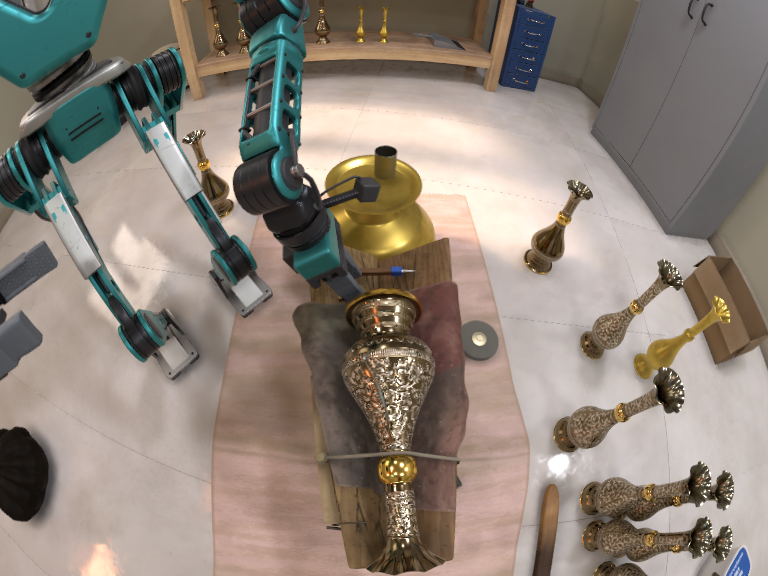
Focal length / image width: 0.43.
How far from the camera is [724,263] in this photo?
0.91 meters

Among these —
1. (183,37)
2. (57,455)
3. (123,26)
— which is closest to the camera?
(57,455)

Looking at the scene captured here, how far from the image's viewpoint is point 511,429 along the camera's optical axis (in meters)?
0.73

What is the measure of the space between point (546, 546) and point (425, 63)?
9.154 feet

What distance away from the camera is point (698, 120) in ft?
2.78

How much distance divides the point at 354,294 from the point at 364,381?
0.470ft

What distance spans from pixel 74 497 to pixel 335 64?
2.75 metres

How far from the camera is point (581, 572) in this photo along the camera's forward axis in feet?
1.65

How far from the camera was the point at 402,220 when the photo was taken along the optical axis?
78.1 cm

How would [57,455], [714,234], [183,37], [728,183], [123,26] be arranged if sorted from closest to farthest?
[57,455]
[728,183]
[714,234]
[183,37]
[123,26]

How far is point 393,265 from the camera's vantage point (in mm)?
590

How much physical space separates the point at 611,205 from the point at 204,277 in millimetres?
1704

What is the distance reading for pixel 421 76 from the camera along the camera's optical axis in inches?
75.59

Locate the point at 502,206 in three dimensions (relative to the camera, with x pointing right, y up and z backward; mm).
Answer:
(452, 311, -1183)

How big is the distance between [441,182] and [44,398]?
1.69 m

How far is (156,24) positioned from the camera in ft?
5.06

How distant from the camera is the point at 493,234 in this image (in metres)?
1.10

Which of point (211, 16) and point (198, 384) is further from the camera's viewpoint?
point (211, 16)

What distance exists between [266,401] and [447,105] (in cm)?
172.8

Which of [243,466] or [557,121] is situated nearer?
[243,466]

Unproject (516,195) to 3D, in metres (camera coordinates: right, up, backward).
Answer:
(0.536, 0.374, -1.230)

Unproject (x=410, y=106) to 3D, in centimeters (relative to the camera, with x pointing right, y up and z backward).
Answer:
(14.5, 99.2, -162.1)

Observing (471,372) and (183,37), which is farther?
(183,37)
